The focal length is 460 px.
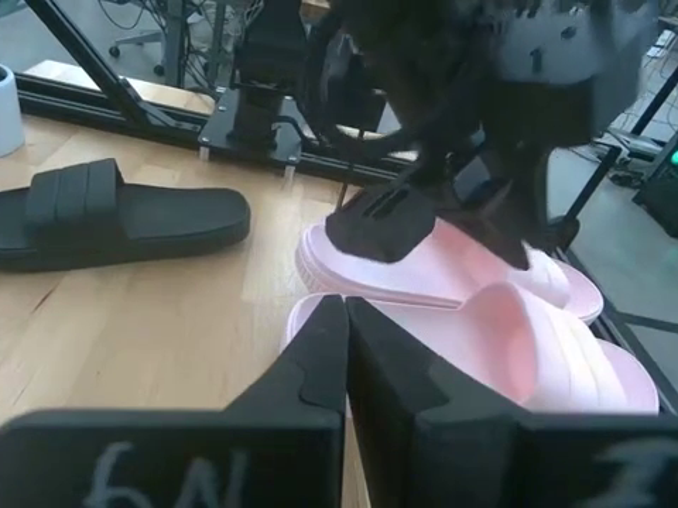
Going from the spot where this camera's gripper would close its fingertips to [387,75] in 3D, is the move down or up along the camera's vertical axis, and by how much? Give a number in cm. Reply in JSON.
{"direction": "up", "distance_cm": 10.6}

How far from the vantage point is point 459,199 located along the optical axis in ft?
0.791

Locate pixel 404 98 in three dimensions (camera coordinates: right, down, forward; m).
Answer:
(0.032, -0.078, 0.233)

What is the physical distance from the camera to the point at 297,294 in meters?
0.408

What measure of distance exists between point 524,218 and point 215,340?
22.8 centimetres

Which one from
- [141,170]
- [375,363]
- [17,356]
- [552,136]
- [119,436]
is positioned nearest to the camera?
[119,436]

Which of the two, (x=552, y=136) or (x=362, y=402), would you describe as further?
(x=552, y=136)

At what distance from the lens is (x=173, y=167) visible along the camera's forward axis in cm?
52.0

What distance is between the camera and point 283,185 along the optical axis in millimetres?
549

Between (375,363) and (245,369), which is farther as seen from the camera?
(245,369)

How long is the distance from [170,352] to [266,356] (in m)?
0.071

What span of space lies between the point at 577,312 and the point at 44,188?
1.418 ft

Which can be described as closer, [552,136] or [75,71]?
[552,136]

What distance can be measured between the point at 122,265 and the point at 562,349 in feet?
1.087

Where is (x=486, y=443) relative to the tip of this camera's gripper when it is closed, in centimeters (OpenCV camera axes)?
(1.4, 0.0, -6.4)

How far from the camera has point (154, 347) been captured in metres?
0.324

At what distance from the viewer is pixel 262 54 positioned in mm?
487

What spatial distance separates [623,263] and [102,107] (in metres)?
2.510

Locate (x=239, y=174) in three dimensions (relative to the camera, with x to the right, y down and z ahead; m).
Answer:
(-0.120, -0.095, 0.543)

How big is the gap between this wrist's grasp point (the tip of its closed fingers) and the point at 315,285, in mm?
217

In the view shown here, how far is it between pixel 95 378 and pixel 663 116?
4230 mm

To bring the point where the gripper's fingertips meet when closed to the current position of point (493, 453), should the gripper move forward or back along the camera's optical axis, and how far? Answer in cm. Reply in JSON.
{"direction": "back", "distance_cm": 6.5}

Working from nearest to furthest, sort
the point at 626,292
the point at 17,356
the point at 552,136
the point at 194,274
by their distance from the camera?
the point at 552,136 < the point at 17,356 < the point at 194,274 < the point at 626,292

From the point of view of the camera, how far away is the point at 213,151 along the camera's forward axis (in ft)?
1.809

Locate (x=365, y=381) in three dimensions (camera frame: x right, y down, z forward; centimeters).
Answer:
(0.5, 2.3, 8.5)

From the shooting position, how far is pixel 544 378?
26.8 centimetres

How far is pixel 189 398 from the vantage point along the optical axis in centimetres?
30.1
